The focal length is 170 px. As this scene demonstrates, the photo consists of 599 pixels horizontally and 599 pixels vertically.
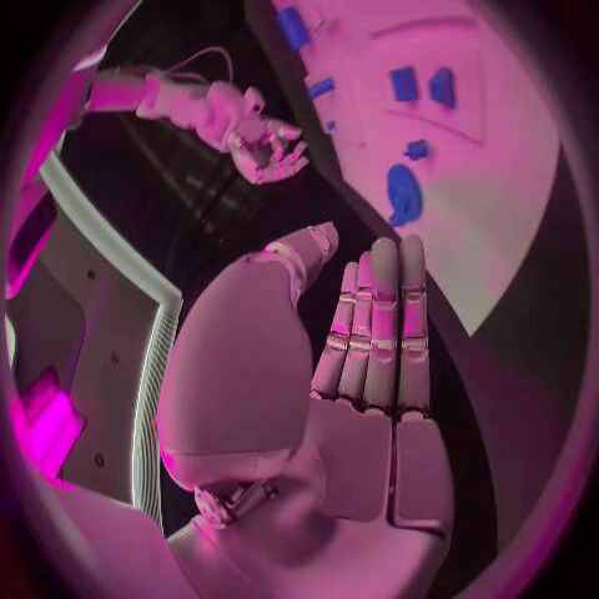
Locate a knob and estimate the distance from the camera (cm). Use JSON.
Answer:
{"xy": [404, 192], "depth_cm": 15.9}

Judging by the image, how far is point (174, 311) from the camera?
4.130 feet

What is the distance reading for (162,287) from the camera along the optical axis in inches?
48.37

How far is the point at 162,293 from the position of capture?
1.221 m

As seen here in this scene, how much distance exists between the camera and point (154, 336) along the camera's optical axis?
1.080 metres

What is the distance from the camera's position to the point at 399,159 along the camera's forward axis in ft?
0.497

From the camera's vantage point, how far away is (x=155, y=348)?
105.6 centimetres

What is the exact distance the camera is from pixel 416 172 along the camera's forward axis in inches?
5.40

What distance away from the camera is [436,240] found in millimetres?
153

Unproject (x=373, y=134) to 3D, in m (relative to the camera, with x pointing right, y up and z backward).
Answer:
(0.096, 0.175, -0.170)
